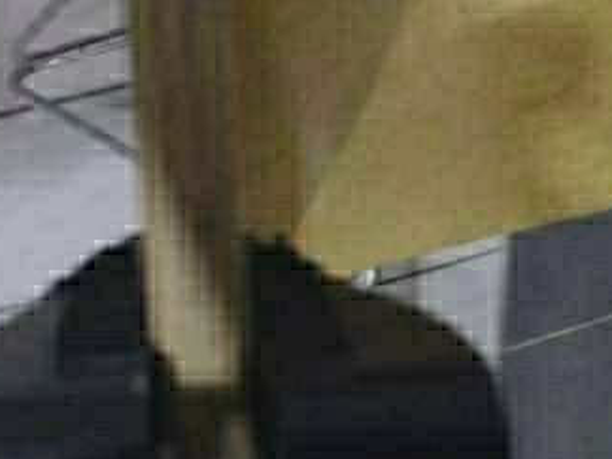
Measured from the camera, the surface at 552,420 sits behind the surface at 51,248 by 319 millimeters.
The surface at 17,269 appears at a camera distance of 956 millimeters.
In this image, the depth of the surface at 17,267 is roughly 955 millimeters.
